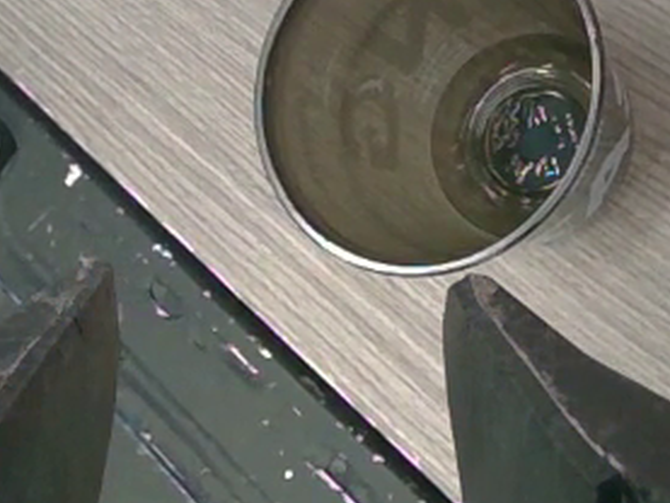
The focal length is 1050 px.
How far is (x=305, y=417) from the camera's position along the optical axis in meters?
0.362

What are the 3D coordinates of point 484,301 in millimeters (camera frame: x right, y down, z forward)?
(18, 6, 132)

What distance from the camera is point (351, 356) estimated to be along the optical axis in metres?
0.355

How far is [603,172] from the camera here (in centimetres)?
26.6

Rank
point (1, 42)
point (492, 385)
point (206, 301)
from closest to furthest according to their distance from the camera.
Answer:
point (492, 385) → point (206, 301) → point (1, 42)

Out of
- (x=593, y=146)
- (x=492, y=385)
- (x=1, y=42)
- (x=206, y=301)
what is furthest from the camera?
(x=1, y=42)

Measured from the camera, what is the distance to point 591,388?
102mm

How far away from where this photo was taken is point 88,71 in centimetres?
41.8

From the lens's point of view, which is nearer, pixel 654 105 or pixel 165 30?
pixel 654 105

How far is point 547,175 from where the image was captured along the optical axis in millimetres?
321

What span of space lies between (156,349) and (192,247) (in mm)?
41

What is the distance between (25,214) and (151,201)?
65 millimetres

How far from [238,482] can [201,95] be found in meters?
0.141

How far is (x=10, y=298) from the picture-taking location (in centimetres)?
42.6

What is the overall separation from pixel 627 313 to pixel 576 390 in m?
0.220

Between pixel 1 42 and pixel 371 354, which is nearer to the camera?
pixel 371 354

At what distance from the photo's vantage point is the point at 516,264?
12.99 inches

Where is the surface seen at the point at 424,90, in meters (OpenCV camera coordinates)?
(0.026, -0.048, 0.308)

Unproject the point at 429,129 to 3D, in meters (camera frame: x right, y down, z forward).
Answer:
(0.028, -0.037, 0.316)

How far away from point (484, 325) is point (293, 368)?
0.250 m

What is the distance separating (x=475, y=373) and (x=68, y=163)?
0.323m

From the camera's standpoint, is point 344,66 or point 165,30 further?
point 165,30

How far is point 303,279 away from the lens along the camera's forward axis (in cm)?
36.5
